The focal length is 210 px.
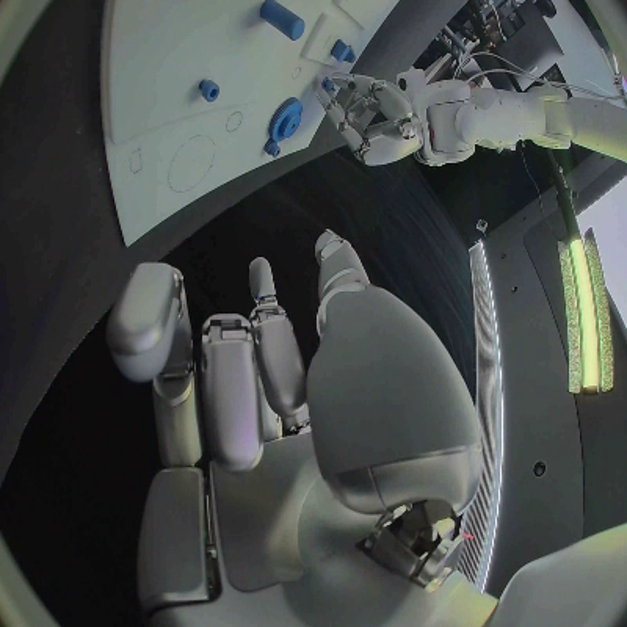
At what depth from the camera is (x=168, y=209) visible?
20.5cm

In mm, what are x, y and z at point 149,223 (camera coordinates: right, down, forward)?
(-187, -81, 190)

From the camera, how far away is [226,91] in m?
0.153

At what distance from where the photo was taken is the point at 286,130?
26.3 cm

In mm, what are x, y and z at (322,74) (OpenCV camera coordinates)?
(11, -280, 232)

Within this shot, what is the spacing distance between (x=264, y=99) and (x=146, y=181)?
0.513ft

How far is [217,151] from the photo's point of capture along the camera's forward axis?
0.210 metres

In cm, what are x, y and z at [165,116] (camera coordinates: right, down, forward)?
(-12.4, -13.0, 12.0)

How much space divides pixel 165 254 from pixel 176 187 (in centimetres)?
10.2

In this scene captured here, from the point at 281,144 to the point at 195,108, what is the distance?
0.213 metres

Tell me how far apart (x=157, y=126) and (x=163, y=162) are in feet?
0.123

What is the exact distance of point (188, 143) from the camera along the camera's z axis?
165 mm

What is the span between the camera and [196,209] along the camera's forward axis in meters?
0.262

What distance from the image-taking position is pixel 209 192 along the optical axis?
0.844 ft

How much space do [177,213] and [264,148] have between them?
154mm

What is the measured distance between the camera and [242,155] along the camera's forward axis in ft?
0.852

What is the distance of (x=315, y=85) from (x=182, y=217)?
24.8 cm

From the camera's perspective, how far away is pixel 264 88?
188 mm
